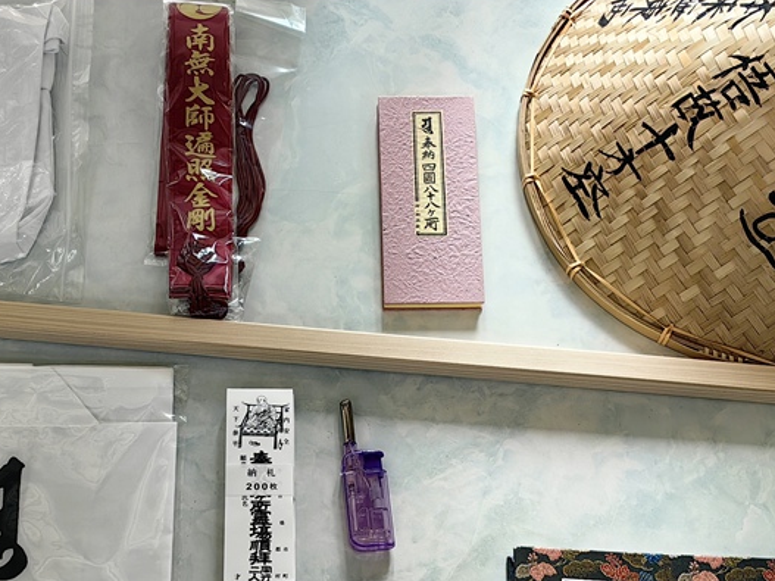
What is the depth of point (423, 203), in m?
1.079
